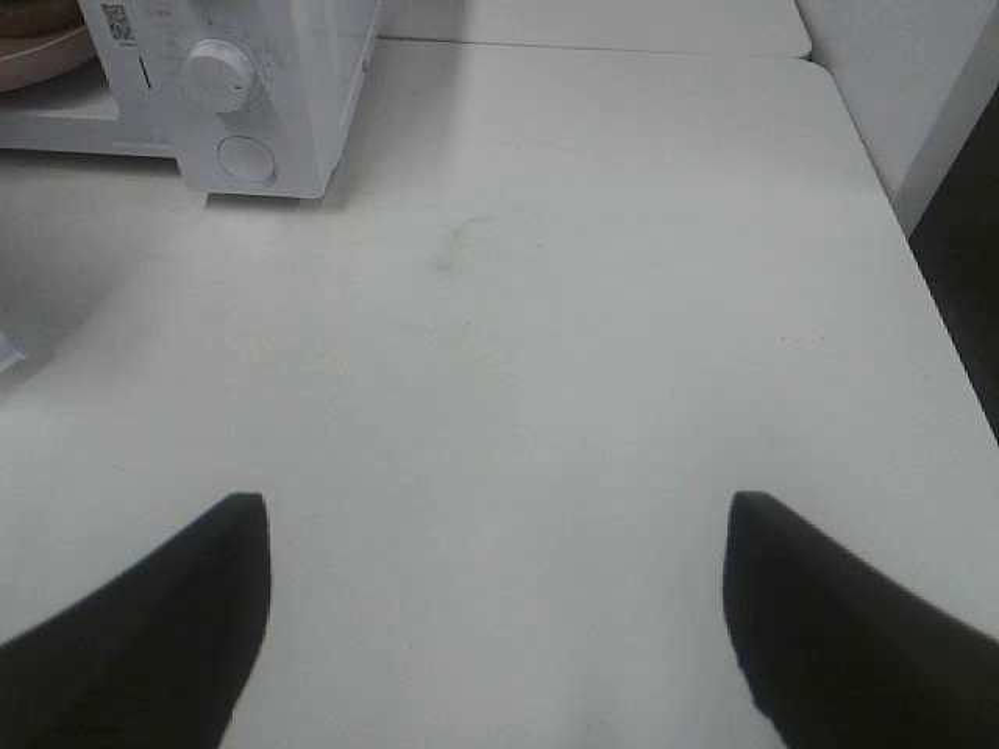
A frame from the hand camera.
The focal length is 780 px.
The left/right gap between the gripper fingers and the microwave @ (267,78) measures 127 millimeters left.
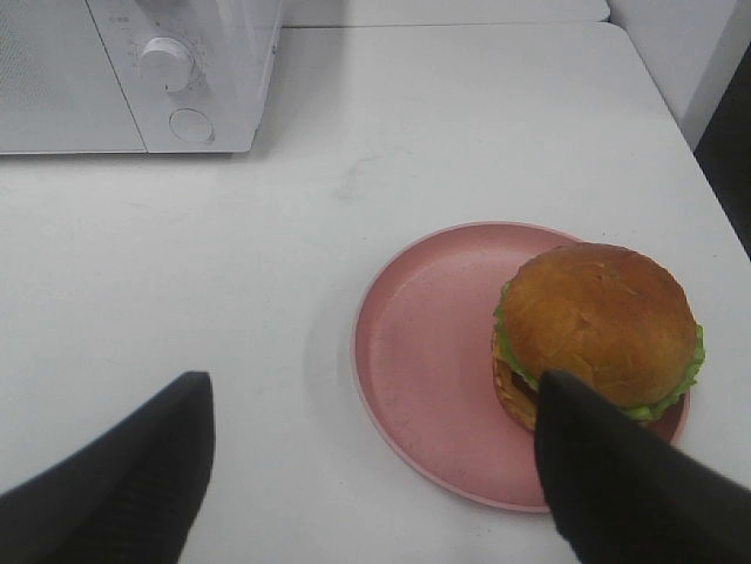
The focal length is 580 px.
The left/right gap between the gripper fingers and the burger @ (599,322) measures 112 millimeters right.
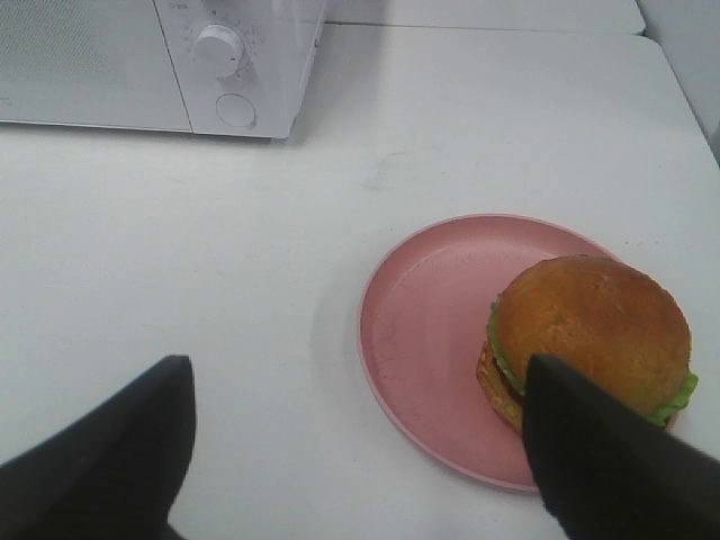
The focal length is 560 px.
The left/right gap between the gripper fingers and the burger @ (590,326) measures 117 millimeters right.
